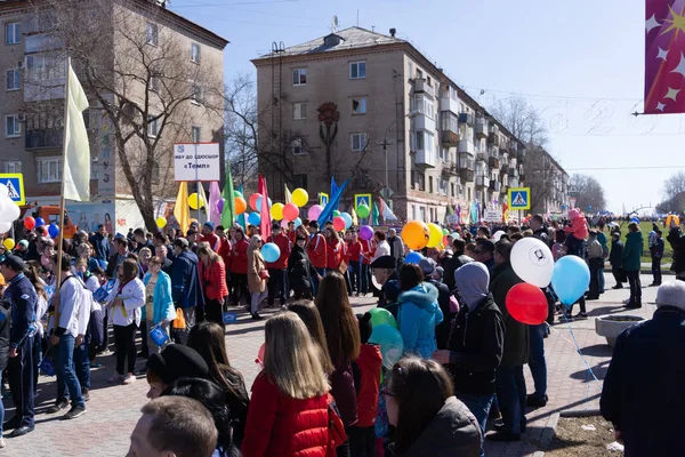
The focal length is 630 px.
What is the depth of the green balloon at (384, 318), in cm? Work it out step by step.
Opposite edges: (370, 319), (395, 319)
Real size ≈ 20.5 cm
Apparent size = 395 − 370 = 25 px
Distance from the camera = focal length × real size / apparent size = 630 × 20.5 / 25 = 516.6 cm
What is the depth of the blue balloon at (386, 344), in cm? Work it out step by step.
Opposite edges: (374, 325), (395, 363)
Real size ≈ 34.4 cm
Apparent size = √((395 − 374)² + (363 − 325)²) = 43 px
Distance from the camera = focal length × real size / apparent size = 630 × 34.4 / 43 = 504.0 cm
